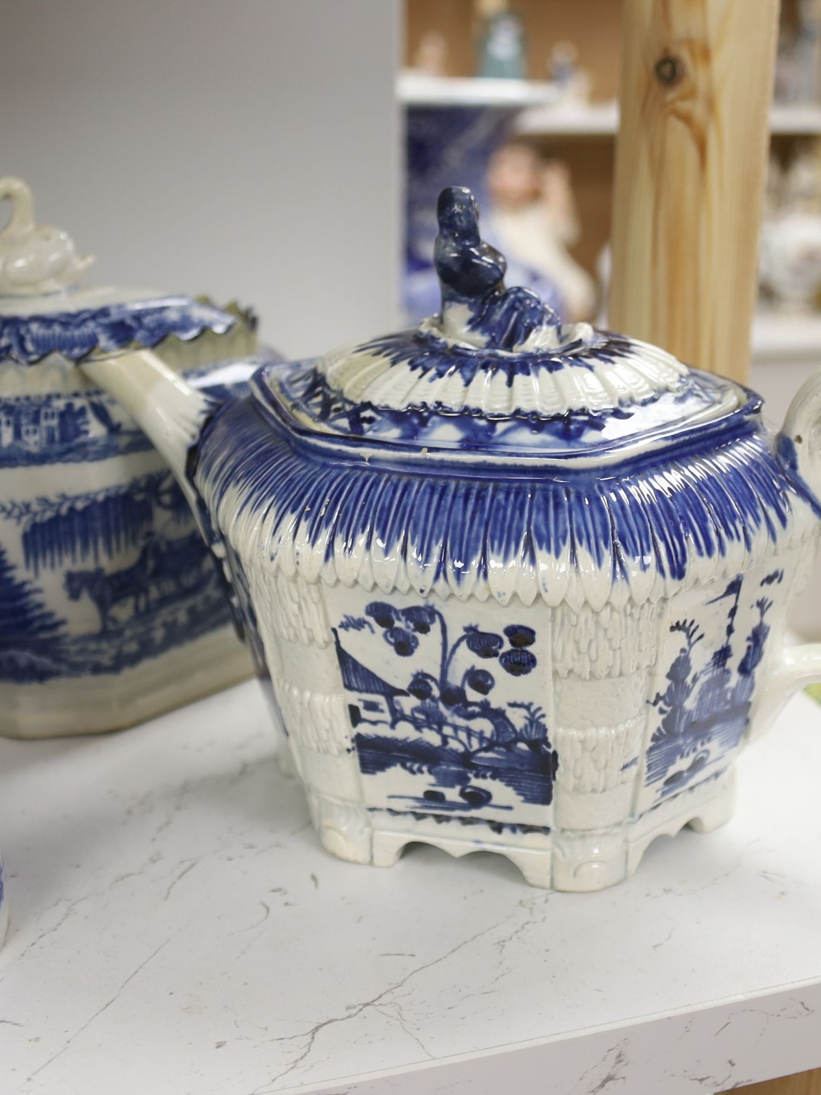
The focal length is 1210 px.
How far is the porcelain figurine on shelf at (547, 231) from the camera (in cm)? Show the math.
Opposite edges: (523, 142), (565, 318)
True span ≈ 36.5 cm
Apparent span = sqrt((565 - 523)^2 + (318 - 142)^2) = 181 px
Depth = focal length * true span / apparent span = 1210 * 36.5 / 181 = 244.0 cm
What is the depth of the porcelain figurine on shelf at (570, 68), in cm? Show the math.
Opposite edges: (556, 42), (584, 103)
True span ≈ 13.7 cm
Apparent span = sqrt((584 - 556)^2 + (103 - 42)^2) = 67 px
Depth = focal length * true span / apparent span = 1210 * 13.7 / 67 = 247.4 cm
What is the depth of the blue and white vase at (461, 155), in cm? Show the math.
Opposite edges: (411, 71), (416, 323)
True span ≈ 39.5 cm
Apparent span = sqrt((416 - 411)^2 + (323 - 71)^2) = 252 px
Depth = focal length * true span / apparent span = 1210 * 39.5 / 252 = 189.7 cm
